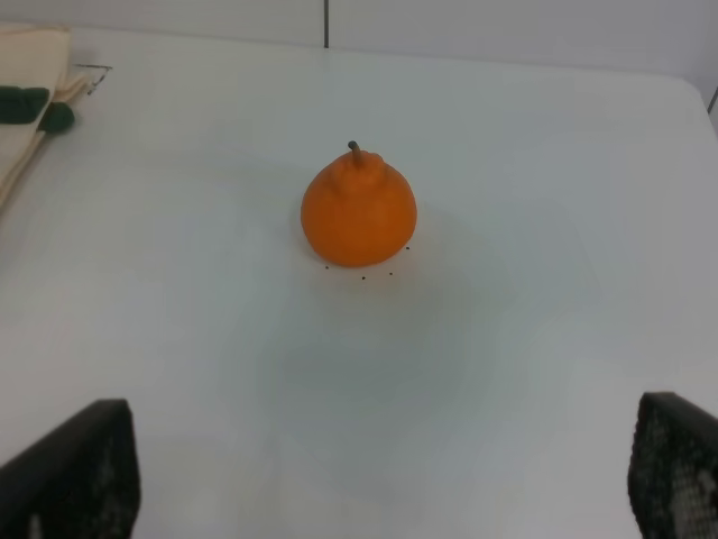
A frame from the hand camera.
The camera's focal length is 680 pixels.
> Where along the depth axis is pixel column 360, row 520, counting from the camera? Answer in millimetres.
381 millimetres.
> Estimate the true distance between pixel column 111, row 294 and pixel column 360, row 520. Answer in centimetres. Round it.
24 centimetres.
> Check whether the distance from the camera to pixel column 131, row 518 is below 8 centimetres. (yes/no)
No.
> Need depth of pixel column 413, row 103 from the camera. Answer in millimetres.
644 millimetres.
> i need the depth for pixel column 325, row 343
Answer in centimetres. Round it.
46 centimetres.
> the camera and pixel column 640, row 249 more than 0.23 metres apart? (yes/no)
Yes.
